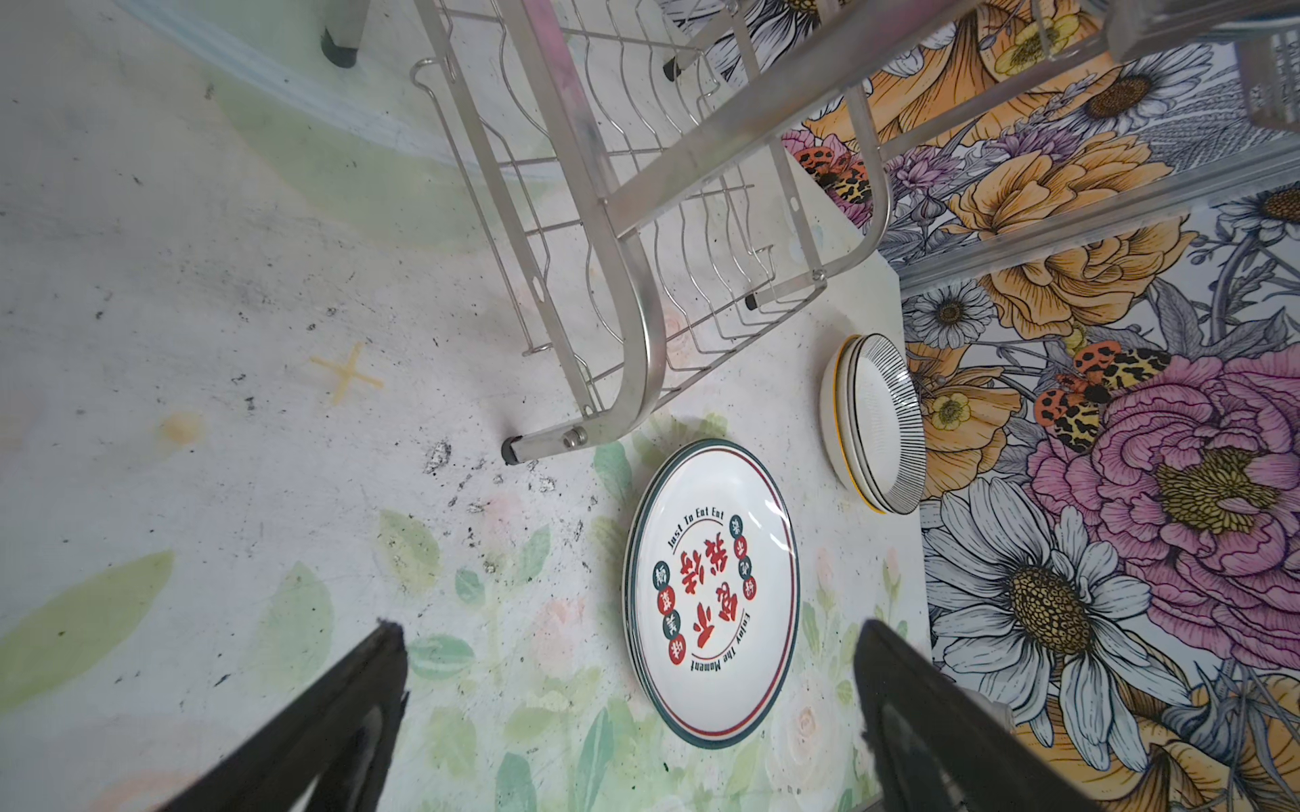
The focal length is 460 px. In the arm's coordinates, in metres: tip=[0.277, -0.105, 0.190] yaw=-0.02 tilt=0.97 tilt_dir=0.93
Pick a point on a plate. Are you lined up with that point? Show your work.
Plate: at (711, 568)
Where the gripper would land if lowered straight down: (392, 580)
Gap right in the picture ≈ 0.224 m
Gap up in the picture ≈ -0.006 m, after correcting for the viewing angle (in raw pixels, the point is above the landing spot)
Picture right, in the arm's axes = (cos(yaw), sin(yaw)) = (cos(-0.02), sin(-0.02)) = (1.000, -0.020)
Picture up, in the arm's axes = (-sin(yaw), cos(yaw)) = (0.020, 1.000)
Move = gap right × picture right + gap up × picture up = 0.224 × (1.000, -0.020) + (-0.006) × (0.020, 1.000) = (0.224, -0.010) m
Target = tip + move = (0.277, -0.105) + (0.224, -0.010) = (0.501, -0.115) m
Length of the move = √(0.224² + (-0.010)²) = 0.224 m
Lined up (within 0.02 m)? 0.224 ≥ 0.02, so no
